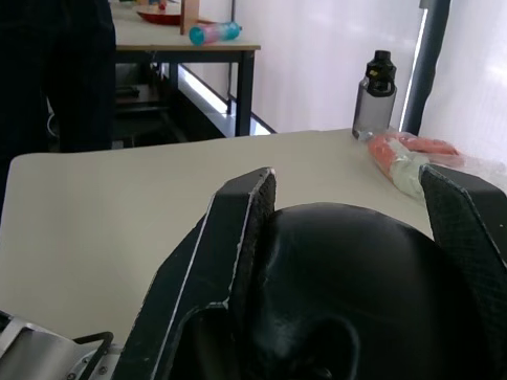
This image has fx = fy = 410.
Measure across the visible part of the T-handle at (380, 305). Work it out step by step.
Actual span ≈ 3.8 cm
Edge pixels: (248, 305), (474, 305)
Apparent span = 474 − 248 = 226 px
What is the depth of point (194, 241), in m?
0.067
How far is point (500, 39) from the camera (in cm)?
92.9
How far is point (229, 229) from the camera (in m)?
0.068
